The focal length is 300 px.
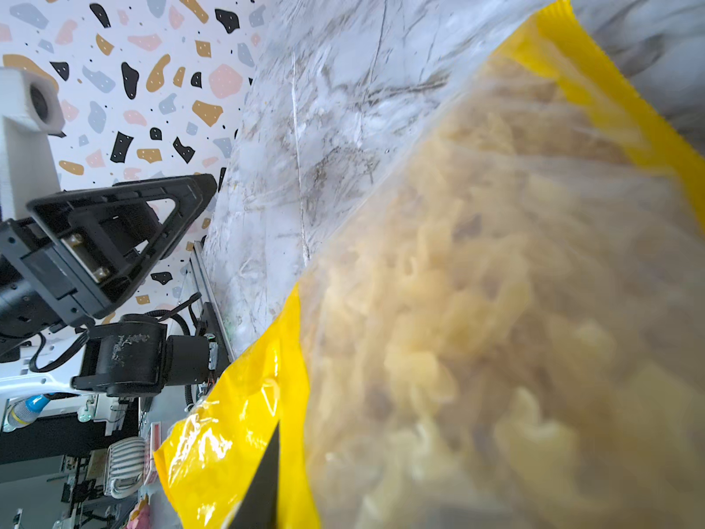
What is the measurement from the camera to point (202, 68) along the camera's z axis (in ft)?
1.702

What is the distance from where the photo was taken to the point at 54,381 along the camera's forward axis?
0.298 metres

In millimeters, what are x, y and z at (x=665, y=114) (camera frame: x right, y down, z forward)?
(114, -52, 123)

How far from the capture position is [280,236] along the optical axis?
337mm

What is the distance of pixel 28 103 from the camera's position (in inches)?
6.18

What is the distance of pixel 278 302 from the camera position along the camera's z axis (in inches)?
12.38

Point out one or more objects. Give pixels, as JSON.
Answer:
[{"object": "bag", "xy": [499, 321]}]

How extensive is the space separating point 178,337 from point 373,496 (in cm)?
40.6

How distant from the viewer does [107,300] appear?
0.156 m

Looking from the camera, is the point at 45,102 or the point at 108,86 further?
the point at 108,86

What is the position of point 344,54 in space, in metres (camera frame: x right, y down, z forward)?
(-0.009, -0.196, 0.295)

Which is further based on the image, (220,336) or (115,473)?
(115,473)

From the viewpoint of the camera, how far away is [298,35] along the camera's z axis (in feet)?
1.272

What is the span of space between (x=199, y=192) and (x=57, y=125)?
0.404 feet

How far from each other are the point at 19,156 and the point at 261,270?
0.228 m

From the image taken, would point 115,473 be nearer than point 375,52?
No

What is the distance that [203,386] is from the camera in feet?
1.388

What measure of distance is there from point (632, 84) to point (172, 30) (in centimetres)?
62.3
